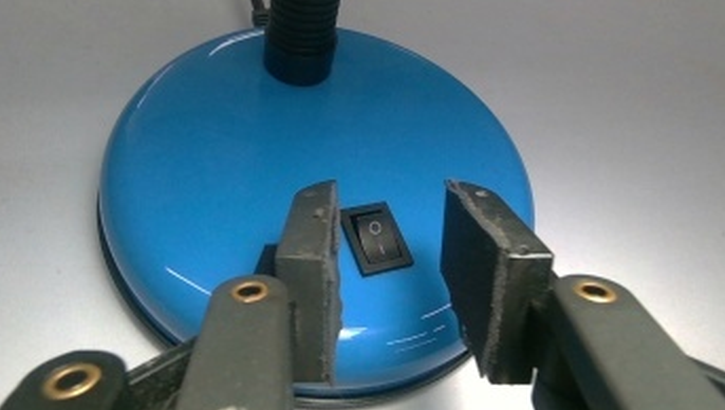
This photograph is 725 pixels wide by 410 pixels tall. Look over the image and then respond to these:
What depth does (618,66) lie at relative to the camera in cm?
25.3

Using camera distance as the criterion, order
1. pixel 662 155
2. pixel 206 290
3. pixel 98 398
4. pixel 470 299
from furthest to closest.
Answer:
1. pixel 662 155
2. pixel 206 290
3. pixel 470 299
4. pixel 98 398

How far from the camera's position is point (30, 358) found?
0.380ft

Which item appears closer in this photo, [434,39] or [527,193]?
[527,193]

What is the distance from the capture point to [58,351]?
0.387 feet

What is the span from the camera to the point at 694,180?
0.688 ft

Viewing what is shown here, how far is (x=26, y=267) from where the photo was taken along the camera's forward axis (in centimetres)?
12.9

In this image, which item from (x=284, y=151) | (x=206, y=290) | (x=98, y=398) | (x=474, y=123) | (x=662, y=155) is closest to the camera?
(x=98, y=398)

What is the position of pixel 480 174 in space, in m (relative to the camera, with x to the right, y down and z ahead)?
(0.039, -0.010, 0.152)

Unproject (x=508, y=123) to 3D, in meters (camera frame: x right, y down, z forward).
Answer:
(0.065, -0.036, 0.208)

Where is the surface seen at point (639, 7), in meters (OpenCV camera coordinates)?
(0.175, -0.125, 0.298)

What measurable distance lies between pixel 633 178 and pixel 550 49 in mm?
87

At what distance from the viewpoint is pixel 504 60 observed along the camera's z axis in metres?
0.235

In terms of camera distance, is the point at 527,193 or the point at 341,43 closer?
the point at 527,193

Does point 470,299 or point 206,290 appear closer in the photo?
point 470,299

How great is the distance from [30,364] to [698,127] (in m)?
0.292

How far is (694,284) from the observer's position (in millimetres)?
175

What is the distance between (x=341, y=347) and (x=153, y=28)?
0.166 meters

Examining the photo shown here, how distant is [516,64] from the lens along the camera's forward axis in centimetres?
23.6

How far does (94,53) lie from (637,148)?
0.241m

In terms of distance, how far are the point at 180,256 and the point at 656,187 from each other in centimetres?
19.5

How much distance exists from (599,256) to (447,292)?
82mm

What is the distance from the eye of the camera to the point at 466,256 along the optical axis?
90mm
